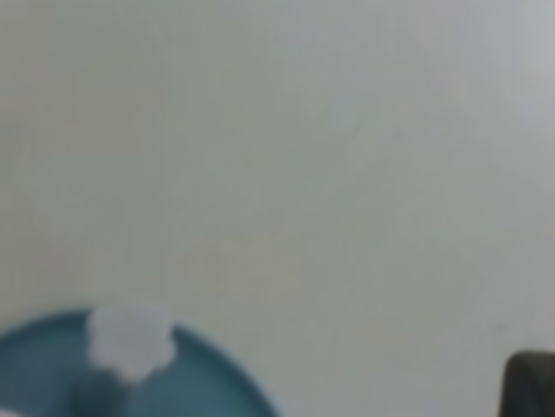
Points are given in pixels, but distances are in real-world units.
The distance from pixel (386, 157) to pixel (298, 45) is 8.8 centimetres.
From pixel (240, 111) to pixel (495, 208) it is 15.9 centimetres.
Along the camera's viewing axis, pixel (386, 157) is 60.9 centimetres out.
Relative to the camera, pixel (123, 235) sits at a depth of 54.4 centimetres.
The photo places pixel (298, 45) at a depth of 62.6 centimetres.
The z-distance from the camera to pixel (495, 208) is 61.5 centimetres.
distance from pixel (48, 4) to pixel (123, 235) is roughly 15.1 centimetres
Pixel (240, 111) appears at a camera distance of 59.6 centimetres.
